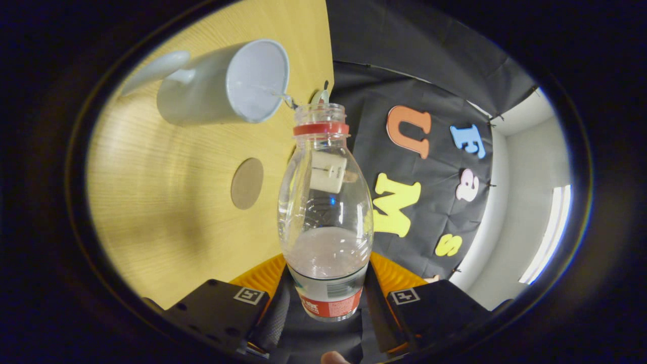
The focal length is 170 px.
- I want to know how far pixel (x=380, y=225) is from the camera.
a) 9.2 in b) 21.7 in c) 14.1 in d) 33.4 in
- d
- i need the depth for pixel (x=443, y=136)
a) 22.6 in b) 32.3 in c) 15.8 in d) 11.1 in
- b
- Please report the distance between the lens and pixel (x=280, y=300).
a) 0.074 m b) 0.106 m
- a
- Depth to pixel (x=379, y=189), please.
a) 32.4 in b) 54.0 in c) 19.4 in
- a
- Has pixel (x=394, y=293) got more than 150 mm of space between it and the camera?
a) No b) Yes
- a
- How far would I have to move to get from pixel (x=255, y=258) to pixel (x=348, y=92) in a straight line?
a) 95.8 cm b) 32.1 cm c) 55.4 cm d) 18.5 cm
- a
